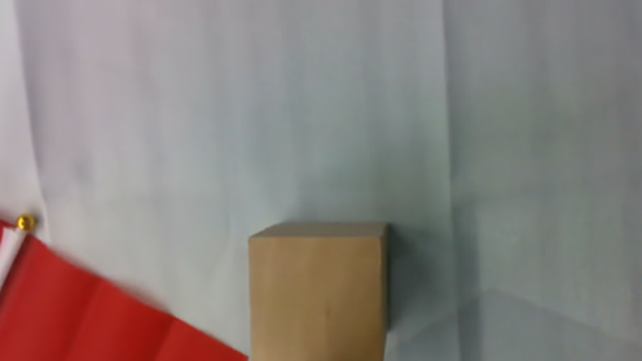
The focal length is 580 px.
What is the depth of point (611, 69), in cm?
28.3
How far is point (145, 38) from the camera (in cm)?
30.4
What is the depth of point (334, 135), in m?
0.30
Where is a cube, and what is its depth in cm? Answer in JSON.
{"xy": [317, 259], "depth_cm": 25.1}
